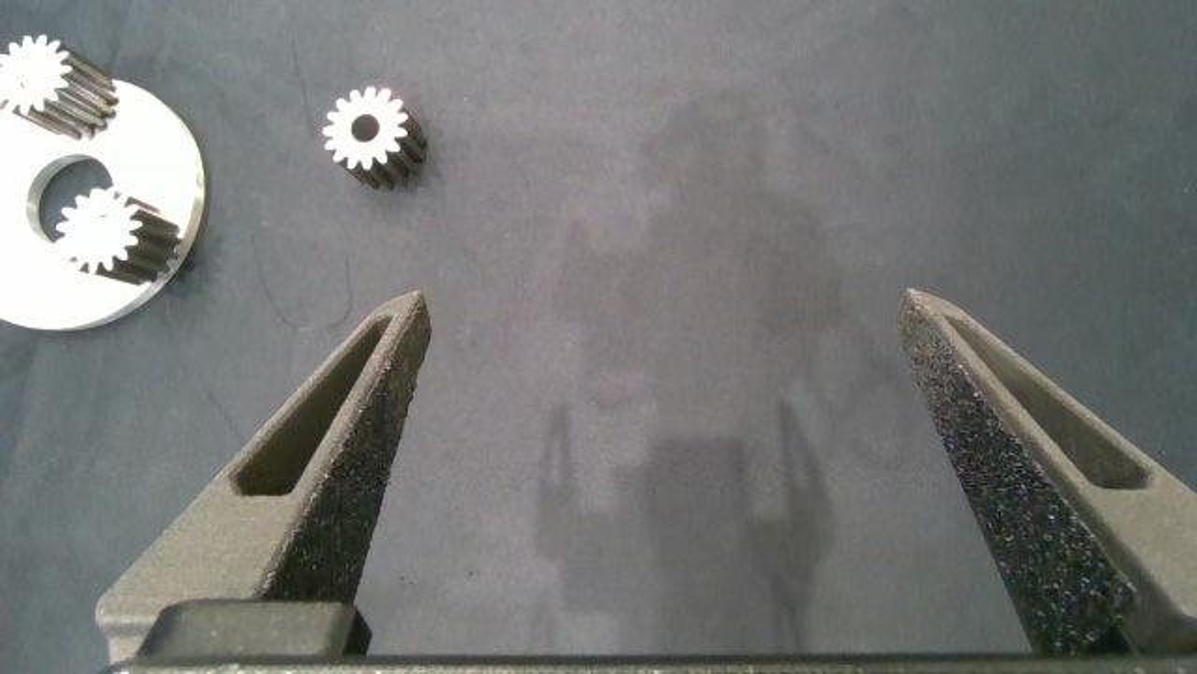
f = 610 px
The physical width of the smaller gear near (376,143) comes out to 4 cm.
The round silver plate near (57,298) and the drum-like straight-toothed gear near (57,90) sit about 10 cm from each other.
